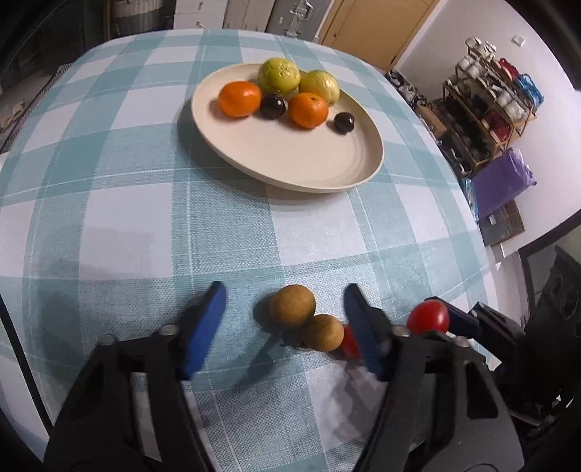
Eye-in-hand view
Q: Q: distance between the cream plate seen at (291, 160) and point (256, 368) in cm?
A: 17.4 centimeters.
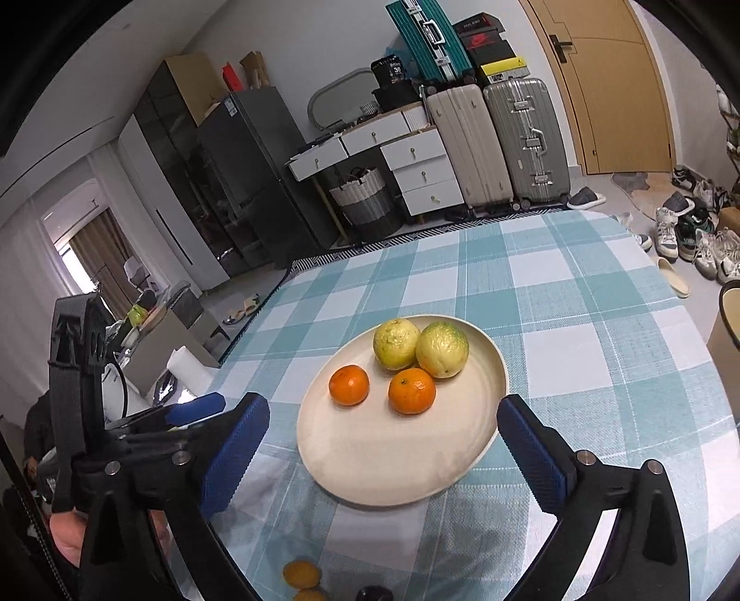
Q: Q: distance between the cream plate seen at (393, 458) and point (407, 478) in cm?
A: 2.4 centimeters.
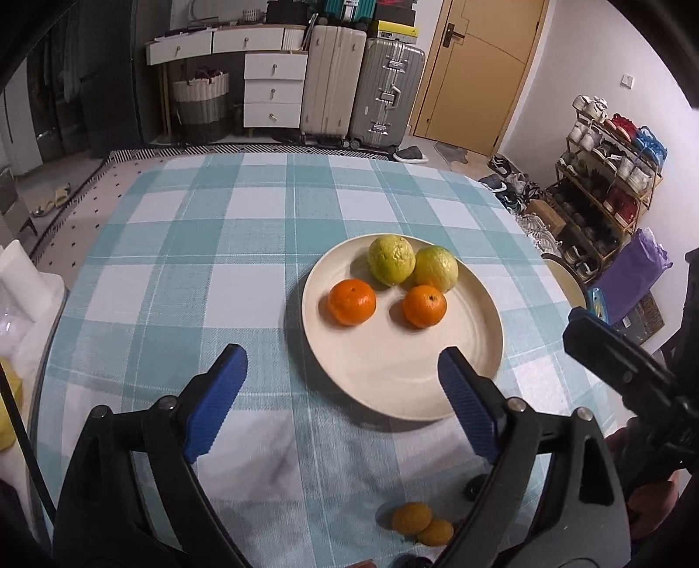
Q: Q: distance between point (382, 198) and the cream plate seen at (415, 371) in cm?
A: 27.4 centimeters.
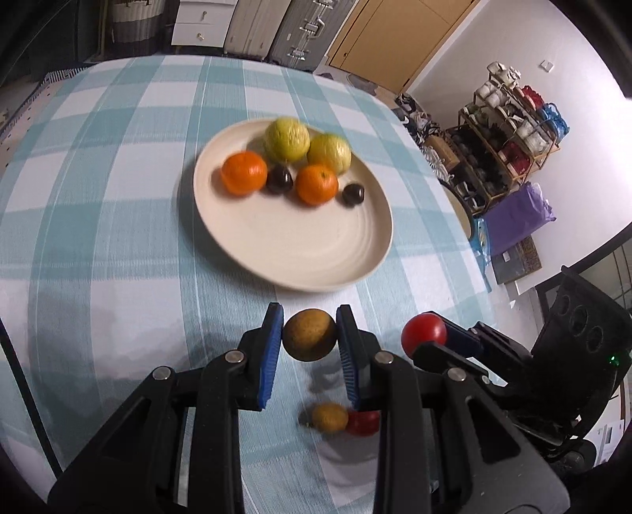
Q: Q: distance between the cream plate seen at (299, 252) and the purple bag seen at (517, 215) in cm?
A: 164.7 centimeters.
